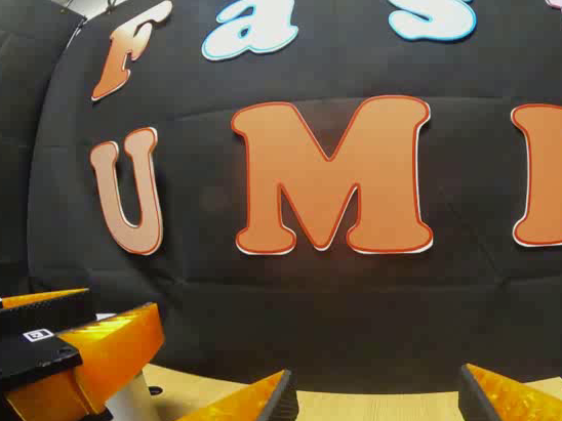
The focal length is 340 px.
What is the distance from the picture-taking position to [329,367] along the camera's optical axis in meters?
0.61

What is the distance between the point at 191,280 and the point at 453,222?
547 mm

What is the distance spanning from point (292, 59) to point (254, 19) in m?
0.19

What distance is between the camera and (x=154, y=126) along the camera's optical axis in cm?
70.1

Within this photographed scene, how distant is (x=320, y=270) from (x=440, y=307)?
0.24m

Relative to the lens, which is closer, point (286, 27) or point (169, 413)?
point (169, 413)

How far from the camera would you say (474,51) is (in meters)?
0.50

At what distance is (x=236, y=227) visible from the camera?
2.089ft

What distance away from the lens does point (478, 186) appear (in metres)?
0.50

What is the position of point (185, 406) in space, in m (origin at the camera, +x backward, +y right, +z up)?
(-0.582, -0.243, -0.469)

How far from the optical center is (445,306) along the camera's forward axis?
1.723 feet

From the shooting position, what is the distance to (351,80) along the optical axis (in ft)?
1.87

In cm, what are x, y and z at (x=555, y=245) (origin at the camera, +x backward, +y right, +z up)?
(-45.0, 50.4, -6.9)

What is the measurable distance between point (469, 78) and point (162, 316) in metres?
0.89

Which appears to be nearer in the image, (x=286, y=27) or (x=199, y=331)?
(x=286, y=27)

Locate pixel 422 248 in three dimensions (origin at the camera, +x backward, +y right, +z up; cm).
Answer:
(-52.9, 24.4, -7.5)

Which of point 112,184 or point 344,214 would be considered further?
point 112,184

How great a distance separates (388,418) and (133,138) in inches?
33.94

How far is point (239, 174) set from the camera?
63.0 cm

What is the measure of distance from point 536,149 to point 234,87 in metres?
0.62

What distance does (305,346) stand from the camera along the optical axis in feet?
2.04
